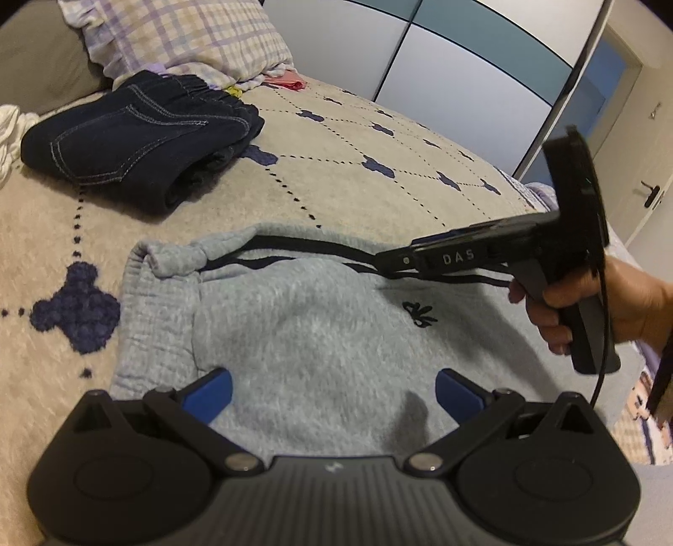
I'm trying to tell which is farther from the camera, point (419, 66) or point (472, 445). Seen from the camera, of point (419, 66) and point (472, 445) the further one is point (419, 66).
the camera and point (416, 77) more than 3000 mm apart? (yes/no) No.
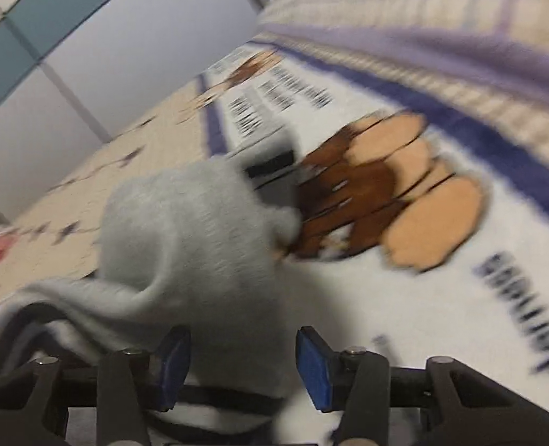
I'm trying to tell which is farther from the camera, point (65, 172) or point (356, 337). Seen from the camera, of point (65, 172) and point (356, 337) the further one is point (65, 172).
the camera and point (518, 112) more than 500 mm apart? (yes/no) No.
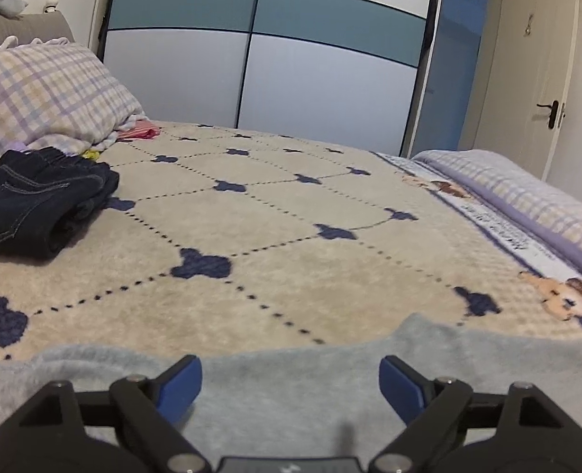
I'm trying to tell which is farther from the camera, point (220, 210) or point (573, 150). Seen from the camera, of point (220, 210) and point (573, 150) the further one is point (573, 150).
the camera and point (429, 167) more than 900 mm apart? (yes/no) Yes.
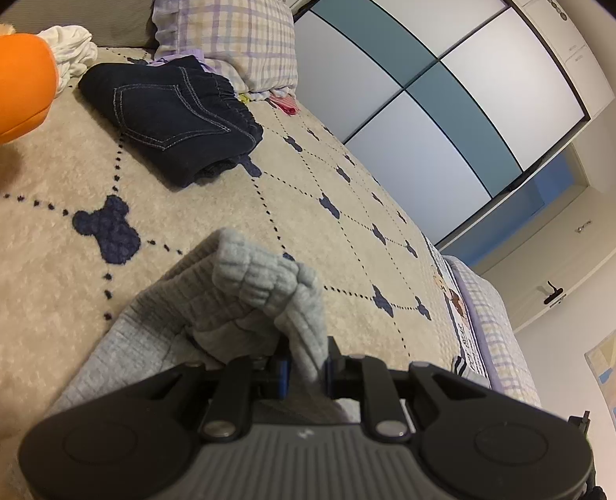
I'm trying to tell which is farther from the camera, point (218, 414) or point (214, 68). Seen from the camera, of point (218, 414) and point (214, 68) the further one is point (214, 68).
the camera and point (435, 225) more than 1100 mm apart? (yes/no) Yes.
